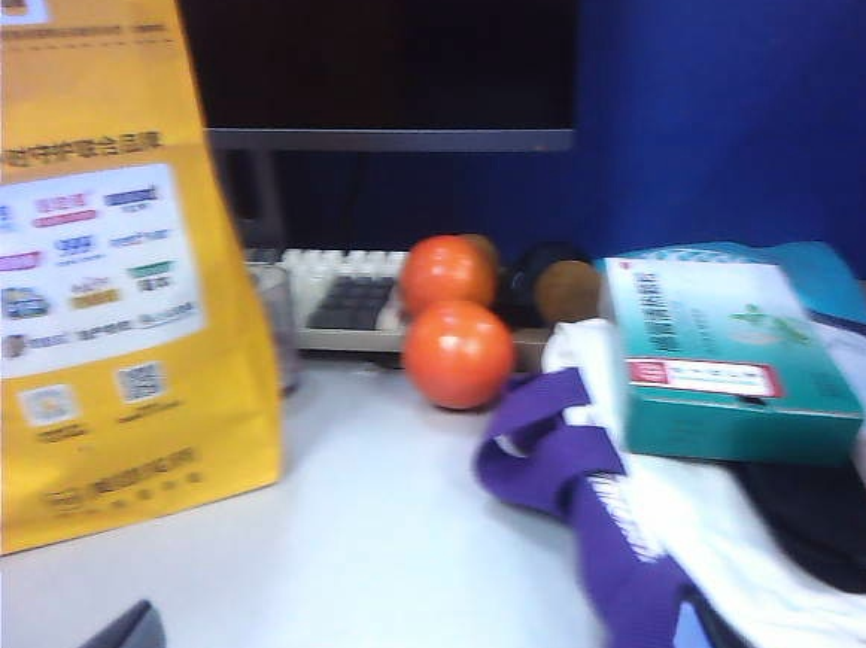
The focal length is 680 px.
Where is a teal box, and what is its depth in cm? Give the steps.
Pixel: (722, 358)
Endpoints: (622, 359), (831, 356)
Span in pixels = √((831 − 622)² + (359 − 356)²) = 209 px
Real span ≈ 10.8 cm
Depth = focal length × real span ÷ span in pixels = 680 × 10.8 ÷ 209 = 35.1 cm
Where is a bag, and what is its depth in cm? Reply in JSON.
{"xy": [121, 273], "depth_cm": 31.7}
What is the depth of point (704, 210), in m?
0.63
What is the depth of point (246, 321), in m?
0.37
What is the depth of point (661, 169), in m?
0.62
